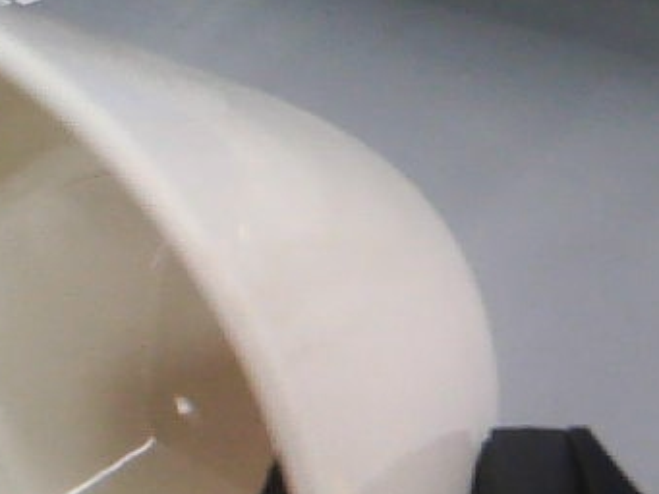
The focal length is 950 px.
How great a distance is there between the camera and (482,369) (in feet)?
0.43

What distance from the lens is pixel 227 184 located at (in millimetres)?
103

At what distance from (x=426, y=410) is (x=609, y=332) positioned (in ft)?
4.20

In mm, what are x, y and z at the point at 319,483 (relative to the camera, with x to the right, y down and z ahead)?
(-1, 21, 85)

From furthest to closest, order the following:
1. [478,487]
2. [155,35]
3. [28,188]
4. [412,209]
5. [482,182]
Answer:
[155,35]
[482,182]
[28,188]
[412,209]
[478,487]

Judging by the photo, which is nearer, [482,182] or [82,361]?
[82,361]

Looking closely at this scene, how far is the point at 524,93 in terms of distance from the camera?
1.75m

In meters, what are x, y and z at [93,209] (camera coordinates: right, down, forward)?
(-0.041, -0.007, 0.175)

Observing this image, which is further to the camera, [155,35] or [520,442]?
[155,35]

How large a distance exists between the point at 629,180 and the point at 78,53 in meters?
1.53

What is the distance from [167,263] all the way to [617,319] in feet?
4.08

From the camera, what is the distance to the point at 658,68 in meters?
1.76

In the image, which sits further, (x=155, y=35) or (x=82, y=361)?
(x=155, y=35)

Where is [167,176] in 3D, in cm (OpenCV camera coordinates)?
(-1.5, -0.7, 9.2)

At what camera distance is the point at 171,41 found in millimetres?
2026

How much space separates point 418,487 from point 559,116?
166.2cm

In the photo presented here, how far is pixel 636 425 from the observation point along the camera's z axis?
120.7 cm

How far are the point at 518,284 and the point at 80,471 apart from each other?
126.3 centimetres

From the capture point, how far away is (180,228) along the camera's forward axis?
0.09m

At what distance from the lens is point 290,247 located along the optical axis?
10.5 cm

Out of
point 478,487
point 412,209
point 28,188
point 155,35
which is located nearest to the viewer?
point 478,487

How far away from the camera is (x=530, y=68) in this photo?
1809 millimetres

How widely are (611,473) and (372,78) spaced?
5.826ft
